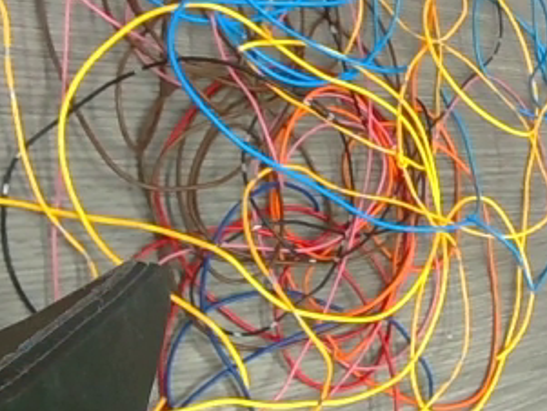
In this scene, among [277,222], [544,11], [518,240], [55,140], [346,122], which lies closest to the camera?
[55,140]

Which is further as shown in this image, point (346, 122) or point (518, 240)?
point (518, 240)

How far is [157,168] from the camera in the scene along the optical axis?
267 mm

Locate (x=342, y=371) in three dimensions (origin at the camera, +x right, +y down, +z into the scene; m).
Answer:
(0.030, 0.071, 0.303)

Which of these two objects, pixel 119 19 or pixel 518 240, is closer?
pixel 119 19

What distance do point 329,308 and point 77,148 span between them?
0.380 ft

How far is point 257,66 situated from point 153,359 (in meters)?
0.17

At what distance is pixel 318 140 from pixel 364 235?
4.6 centimetres

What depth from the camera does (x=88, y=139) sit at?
10.46 inches

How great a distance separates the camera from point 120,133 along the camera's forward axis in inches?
10.70

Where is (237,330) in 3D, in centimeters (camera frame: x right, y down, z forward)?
(-1.3, 4.8, 28.3)

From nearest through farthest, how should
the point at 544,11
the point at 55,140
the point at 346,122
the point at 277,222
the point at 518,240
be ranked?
the point at 55,140, the point at 277,222, the point at 346,122, the point at 518,240, the point at 544,11

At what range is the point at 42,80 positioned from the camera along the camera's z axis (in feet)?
0.86

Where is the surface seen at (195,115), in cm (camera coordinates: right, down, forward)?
(-3.0, -3.5, 28.8)

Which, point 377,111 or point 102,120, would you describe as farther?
point 377,111

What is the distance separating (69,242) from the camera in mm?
257

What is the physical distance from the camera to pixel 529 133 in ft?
1.28

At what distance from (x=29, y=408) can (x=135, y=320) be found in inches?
1.61

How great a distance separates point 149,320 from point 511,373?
26.2 centimetres

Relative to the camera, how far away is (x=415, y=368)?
0.32 meters

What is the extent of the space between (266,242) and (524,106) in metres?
0.19

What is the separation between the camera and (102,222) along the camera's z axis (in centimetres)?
26.3

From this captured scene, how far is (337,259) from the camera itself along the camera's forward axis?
286 millimetres
